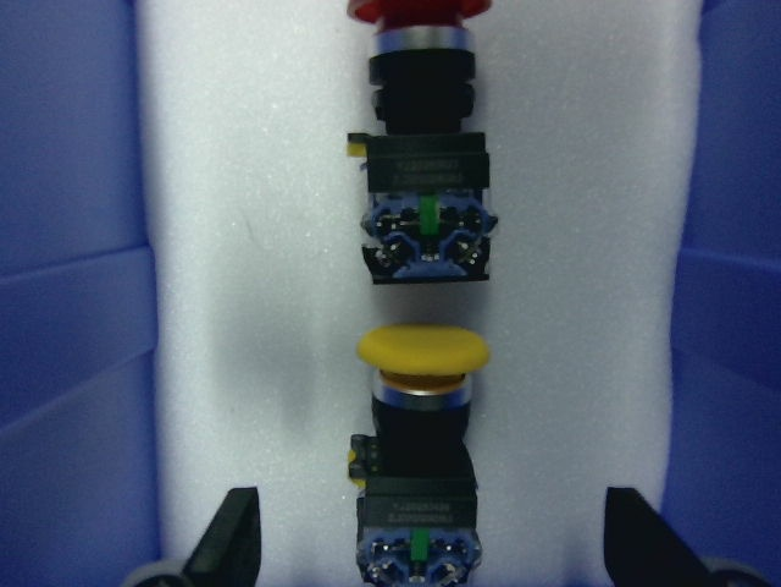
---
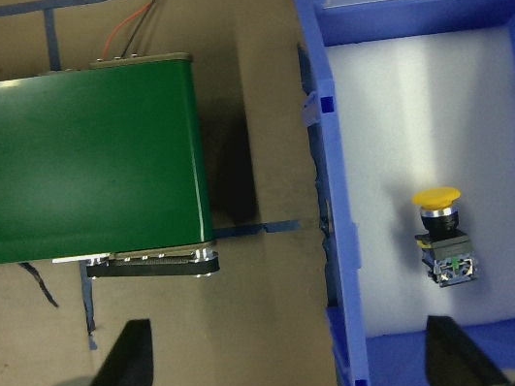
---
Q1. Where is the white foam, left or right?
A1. right

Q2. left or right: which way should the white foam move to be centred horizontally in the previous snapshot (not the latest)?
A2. right

